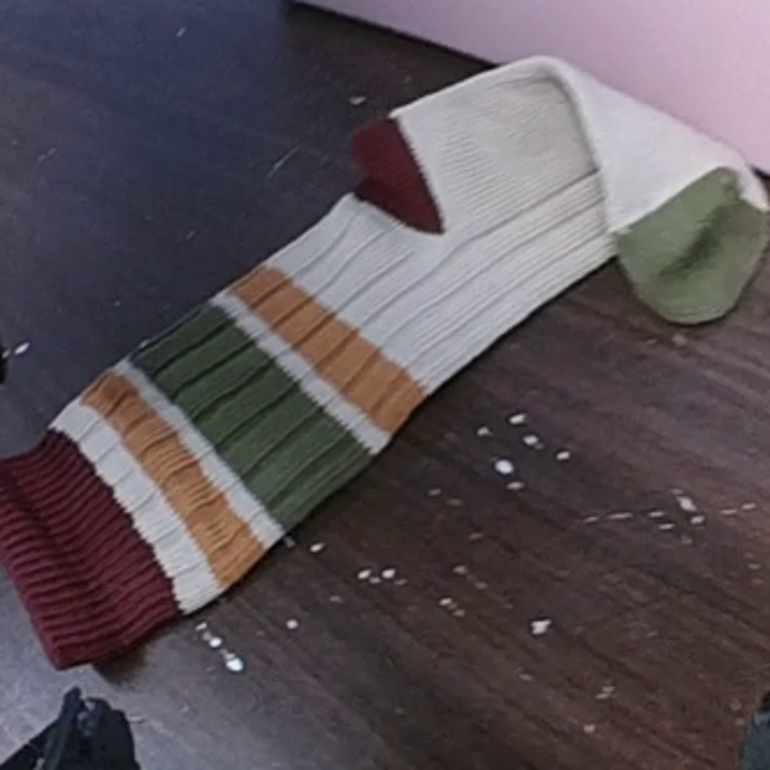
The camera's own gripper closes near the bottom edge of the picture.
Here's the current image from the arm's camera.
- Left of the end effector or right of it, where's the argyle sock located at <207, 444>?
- Left
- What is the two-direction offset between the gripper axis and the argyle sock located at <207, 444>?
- Left: 62 mm / down: 28 mm
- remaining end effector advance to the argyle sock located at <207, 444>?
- 119 mm
